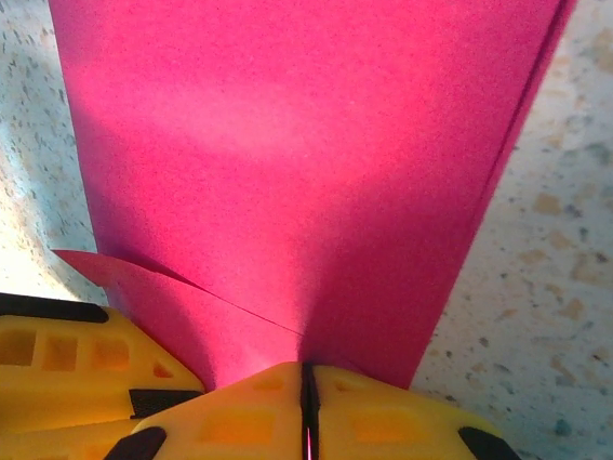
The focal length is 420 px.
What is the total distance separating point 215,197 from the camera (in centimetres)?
8.8

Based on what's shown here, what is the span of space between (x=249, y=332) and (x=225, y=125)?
0.159 feet

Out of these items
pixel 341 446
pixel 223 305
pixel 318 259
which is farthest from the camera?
pixel 223 305

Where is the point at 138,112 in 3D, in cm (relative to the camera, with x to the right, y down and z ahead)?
(-3.7, -2.6, 9.2)

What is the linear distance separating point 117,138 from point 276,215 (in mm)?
48

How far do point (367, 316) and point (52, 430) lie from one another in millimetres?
75

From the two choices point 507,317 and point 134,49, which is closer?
point 507,317

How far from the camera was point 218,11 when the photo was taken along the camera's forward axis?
0.069 metres

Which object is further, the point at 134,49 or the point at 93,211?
the point at 93,211

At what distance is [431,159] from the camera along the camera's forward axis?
0.059 metres

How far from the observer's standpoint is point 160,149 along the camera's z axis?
93 mm

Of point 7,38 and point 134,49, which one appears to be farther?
point 7,38

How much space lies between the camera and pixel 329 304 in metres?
0.081

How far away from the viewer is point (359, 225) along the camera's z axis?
70 mm

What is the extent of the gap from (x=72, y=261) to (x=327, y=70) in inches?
4.44

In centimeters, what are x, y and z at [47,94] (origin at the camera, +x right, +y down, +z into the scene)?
(-7.0, -3.7, 11.3)

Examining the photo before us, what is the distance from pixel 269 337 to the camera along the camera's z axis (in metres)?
0.096

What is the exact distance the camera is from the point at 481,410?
2.77 inches

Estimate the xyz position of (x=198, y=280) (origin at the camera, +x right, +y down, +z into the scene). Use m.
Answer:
(-0.026, 0.012, 0.104)

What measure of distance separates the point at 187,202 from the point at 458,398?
67 mm

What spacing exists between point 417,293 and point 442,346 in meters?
0.010

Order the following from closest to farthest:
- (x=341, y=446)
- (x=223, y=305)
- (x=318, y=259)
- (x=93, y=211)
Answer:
1. (x=341, y=446)
2. (x=318, y=259)
3. (x=223, y=305)
4. (x=93, y=211)

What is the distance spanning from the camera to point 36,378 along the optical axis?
100 millimetres
